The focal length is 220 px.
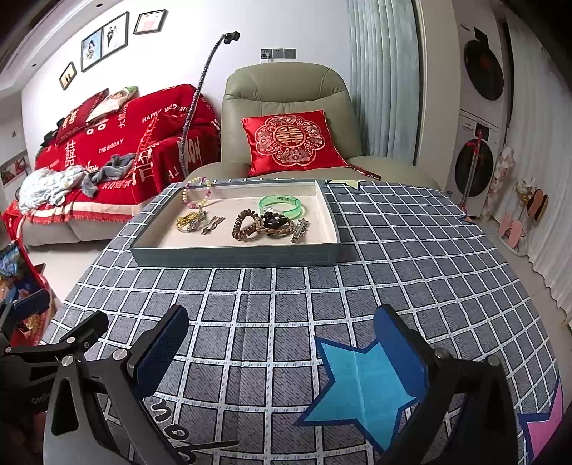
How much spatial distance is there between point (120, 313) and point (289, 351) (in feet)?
0.69

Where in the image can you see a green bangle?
(282, 207)

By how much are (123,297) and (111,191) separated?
3.352ft

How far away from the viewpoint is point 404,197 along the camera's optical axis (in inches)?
17.32

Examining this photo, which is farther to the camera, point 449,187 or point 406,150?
point 449,187

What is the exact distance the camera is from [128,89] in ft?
3.84

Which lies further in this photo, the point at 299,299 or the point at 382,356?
the point at 299,299

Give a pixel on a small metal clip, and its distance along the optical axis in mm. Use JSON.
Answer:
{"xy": [212, 224], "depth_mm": 355}

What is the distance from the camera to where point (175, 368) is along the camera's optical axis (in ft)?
0.55

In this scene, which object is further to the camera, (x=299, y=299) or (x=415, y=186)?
(x=415, y=186)

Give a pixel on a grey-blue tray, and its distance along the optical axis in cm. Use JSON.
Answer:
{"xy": [233, 257], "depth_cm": 26.7}

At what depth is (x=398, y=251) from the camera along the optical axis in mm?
292

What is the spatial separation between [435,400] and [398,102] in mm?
1160

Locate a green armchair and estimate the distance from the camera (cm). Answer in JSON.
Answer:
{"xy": [286, 103], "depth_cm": 103.1}

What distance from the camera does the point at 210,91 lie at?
1.35 meters

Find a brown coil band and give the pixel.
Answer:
[244, 225]

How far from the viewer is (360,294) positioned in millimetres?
236

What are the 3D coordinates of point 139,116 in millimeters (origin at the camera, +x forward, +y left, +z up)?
(1188, 1055, 959)

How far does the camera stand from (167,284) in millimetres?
255

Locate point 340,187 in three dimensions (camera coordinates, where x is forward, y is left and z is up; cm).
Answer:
(48.0, -13.8, 12.9)

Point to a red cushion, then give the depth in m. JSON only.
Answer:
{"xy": [291, 141], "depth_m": 0.882}

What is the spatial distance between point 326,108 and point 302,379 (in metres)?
1.23

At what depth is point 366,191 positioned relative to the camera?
459 mm
